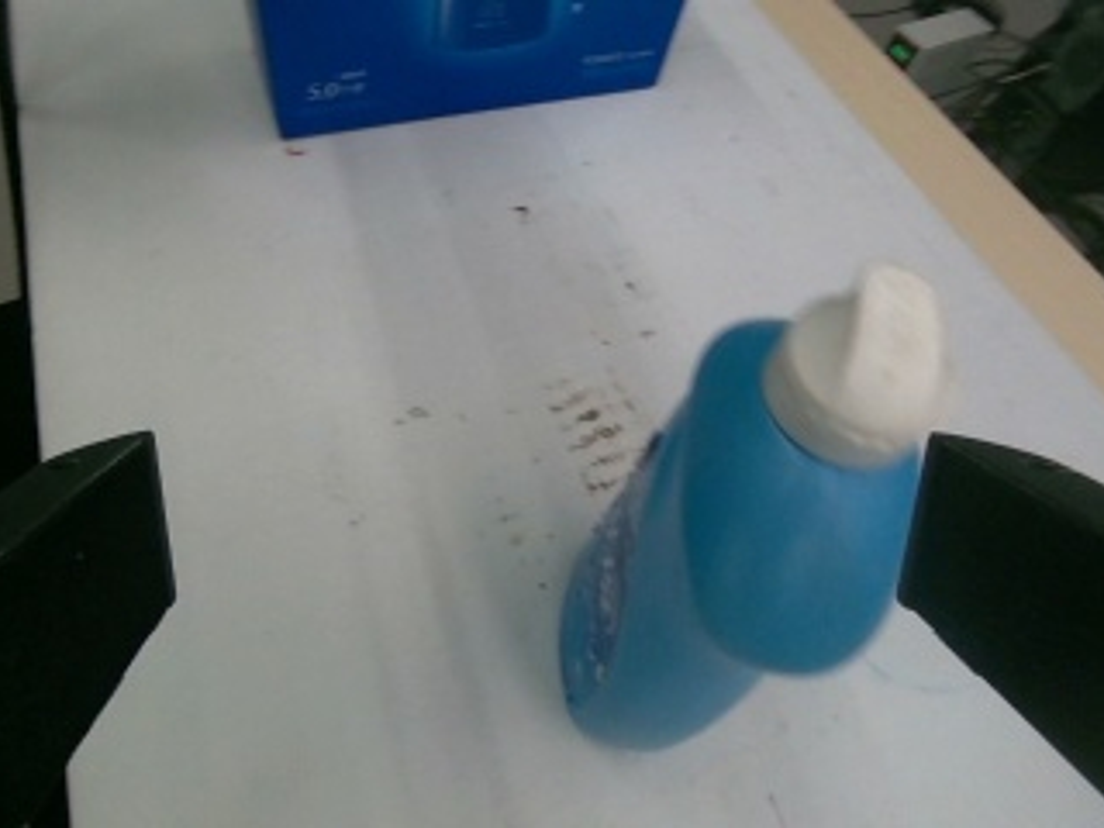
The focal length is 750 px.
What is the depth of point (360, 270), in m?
0.39
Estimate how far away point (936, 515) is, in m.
0.09
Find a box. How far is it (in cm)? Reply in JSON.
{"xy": [377, 60], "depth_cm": 41.1}
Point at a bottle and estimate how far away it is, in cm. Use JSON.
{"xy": [733, 584], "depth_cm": 15.5}
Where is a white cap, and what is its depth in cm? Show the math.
Location: (860, 377)
Endpoints: (796, 441), (936, 302)
Size in pixels = √((936 − 796)² + (441 − 302)²) = 197 px
Actual size ≈ 3.7 cm
Depth = focal length × actual size / size in pixels = 750 × 3.7 / 197 = 14.1 cm
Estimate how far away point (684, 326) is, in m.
0.39
